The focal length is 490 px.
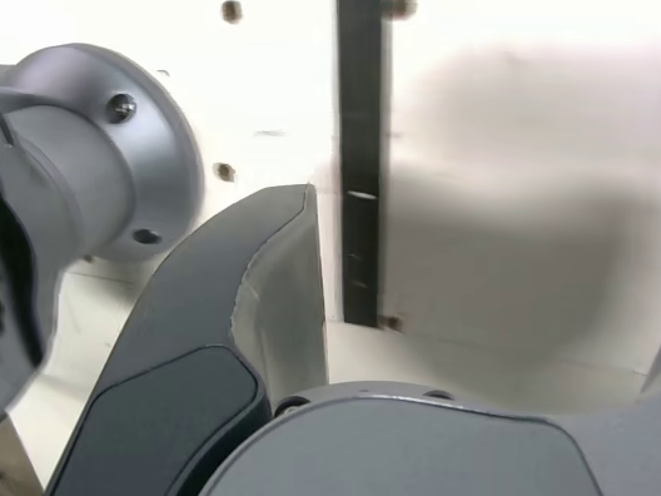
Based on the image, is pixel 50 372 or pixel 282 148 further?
pixel 50 372

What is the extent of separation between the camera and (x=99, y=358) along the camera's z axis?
1.025 ft

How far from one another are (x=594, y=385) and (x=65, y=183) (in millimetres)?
232

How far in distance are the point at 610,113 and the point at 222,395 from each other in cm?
15.8

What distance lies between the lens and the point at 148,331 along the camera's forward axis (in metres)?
0.078

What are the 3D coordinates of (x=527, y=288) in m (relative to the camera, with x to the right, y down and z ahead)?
(0.080, 0.016, 0.203)

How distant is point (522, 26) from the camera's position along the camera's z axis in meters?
0.157

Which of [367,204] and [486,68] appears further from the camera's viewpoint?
[367,204]

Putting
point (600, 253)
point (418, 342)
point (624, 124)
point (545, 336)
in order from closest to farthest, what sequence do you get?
point (624, 124) → point (600, 253) → point (545, 336) → point (418, 342)

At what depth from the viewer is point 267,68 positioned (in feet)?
0.614

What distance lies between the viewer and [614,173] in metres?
0.172

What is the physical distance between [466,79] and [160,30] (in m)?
0.121

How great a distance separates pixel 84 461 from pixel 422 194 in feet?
0.517

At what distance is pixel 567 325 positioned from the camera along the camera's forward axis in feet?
0.676

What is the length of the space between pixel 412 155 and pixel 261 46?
0.071 meters

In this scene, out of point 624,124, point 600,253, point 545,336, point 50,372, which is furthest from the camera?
point 50,372

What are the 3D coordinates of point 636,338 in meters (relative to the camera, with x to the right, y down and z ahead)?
(0.123, 0.036, 0.201)

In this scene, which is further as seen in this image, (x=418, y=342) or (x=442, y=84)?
(x=418, y=342)

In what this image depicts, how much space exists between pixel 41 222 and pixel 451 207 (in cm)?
15.0

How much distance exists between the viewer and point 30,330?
16.8 centimetres

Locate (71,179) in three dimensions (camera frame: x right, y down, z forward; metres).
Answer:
(-0.098, -0.026, 0.179)

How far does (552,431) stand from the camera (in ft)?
0.185

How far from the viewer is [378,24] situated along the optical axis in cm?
16.9
